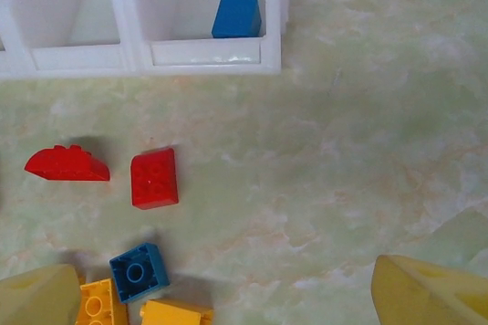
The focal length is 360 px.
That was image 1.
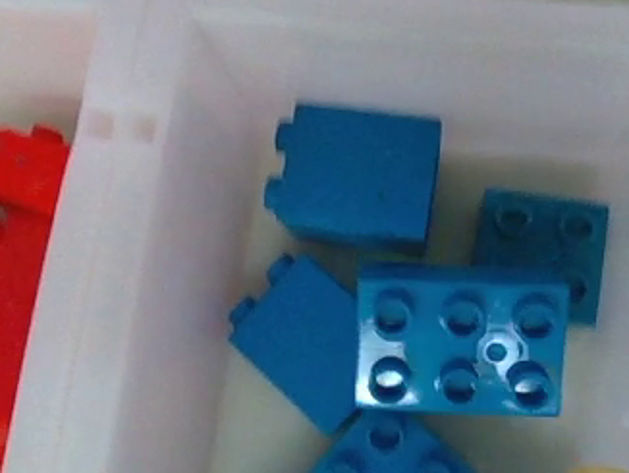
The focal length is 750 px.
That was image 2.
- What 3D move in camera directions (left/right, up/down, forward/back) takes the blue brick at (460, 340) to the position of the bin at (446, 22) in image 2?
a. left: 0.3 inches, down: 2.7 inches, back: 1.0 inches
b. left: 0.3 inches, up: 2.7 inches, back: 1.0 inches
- b
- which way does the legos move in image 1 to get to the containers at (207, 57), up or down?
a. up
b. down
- a
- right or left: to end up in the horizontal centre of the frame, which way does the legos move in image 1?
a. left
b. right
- b
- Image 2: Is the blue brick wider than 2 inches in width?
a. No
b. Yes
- a
